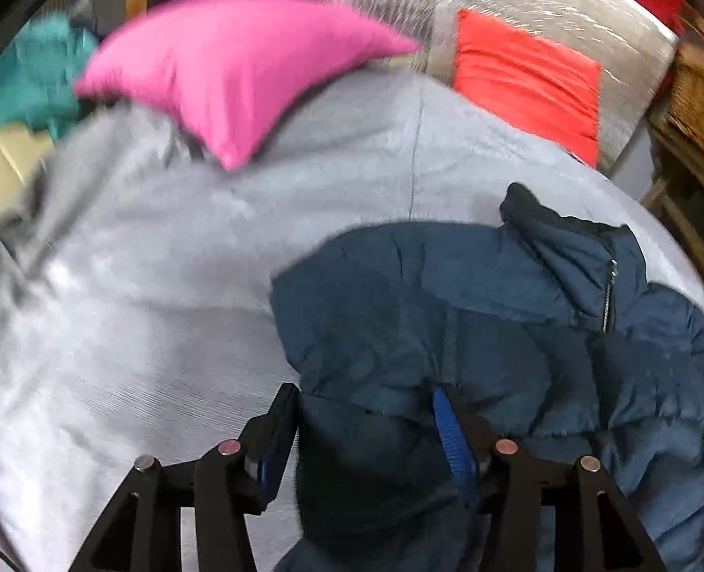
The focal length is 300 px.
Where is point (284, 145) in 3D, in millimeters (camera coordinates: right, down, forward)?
(-85, -178, 340)

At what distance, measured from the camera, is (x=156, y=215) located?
0.230 meters

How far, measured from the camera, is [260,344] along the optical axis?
0.167 metres

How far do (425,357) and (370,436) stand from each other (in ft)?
0.145

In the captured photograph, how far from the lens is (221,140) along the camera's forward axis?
22.8 centimetres

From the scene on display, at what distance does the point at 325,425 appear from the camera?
0.111m

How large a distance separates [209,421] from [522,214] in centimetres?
25.6

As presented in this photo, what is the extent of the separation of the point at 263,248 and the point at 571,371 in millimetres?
217

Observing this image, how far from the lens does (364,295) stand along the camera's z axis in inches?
5.99

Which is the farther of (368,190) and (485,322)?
(368,190)

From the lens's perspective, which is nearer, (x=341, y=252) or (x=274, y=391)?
(x=274, y=391)

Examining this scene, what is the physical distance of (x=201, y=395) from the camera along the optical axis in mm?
144

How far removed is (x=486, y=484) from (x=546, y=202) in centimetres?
36.0

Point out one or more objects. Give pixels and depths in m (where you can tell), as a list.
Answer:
- teal cloth [38, 86]
- bright pink cushion [229, 71]: 0.205 m
- puffy navy-blue quilted jacket [463, 310]: 0.166 m
- red-orange cushion [527, 81]: 0.470 m
- pale grey fleece blanket [170, 281]: 0.187 m

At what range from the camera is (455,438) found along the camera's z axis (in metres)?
0.081

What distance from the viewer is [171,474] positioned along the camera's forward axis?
63 millimetres

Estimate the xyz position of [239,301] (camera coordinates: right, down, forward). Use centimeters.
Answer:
(-7.3, 0.9, 18.4)
